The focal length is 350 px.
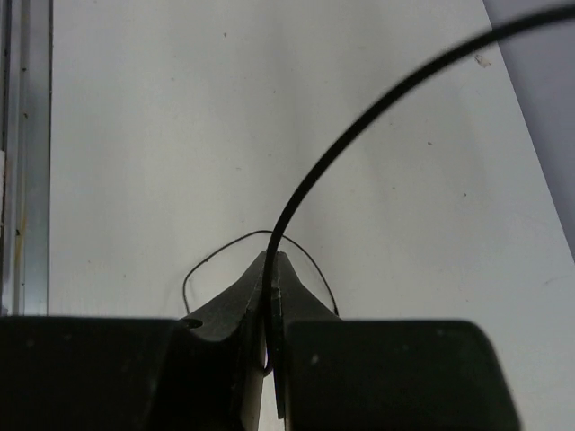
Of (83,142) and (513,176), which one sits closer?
(83,142)

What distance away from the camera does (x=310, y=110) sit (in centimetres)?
48.2

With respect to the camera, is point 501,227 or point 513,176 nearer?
point 501,227

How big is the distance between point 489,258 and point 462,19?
43.2cm

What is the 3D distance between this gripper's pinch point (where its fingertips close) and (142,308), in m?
0.27

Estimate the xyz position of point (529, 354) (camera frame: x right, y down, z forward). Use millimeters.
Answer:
(322, 177, 462)

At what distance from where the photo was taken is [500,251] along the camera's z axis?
497 millimetres

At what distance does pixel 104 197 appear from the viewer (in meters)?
0.38

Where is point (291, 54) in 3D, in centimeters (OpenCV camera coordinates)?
(0.5, -23.8, 50.1)

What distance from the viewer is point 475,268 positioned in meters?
0.48

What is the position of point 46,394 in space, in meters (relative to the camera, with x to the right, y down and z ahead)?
(-0.020, 0.015, 0.029)

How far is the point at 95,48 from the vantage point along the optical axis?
0.43 meters

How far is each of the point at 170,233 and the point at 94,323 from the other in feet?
1.22

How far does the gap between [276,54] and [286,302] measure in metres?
0.48

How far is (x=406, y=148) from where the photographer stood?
1.658 feet

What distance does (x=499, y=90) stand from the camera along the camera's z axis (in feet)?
1.94

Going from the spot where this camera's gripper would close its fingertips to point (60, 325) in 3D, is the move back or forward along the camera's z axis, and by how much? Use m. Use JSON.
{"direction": "back", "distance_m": 0.116}

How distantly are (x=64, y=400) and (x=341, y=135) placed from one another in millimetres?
478

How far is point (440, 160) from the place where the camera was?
516 millimetres

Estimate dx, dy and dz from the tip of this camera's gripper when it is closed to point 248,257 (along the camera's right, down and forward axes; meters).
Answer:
(-0.039, 0.025, 0.255)

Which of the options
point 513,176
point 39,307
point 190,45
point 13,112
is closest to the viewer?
point 39,307

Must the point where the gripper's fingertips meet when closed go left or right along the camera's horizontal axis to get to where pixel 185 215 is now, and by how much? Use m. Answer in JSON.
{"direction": "left", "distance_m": 0.110}

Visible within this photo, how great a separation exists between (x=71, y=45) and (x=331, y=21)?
1.185ft

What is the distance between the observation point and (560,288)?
50.6 centimetres

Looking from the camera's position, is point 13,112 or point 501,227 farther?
point 501,227

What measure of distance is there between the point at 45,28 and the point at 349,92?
39.7 cm

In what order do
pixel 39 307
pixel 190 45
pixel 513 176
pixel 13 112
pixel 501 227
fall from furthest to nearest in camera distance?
1. pixel 513 176
2. pixel 501 227
3. pixel 190 45
4. pixel 13 112
5. pixel 39 307
